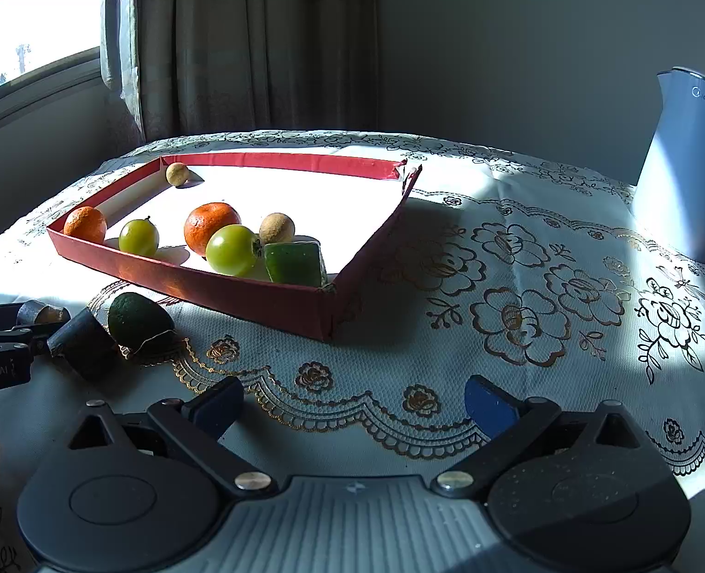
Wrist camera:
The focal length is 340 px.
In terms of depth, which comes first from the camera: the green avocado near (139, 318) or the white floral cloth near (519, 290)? the green avocado
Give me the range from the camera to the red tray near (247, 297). ~17.5 cm
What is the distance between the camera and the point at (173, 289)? ~19.9 cm
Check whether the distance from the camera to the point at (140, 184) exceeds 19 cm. yes
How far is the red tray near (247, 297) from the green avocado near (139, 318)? ~6.3 cm
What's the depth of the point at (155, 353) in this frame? ~17.1 cm
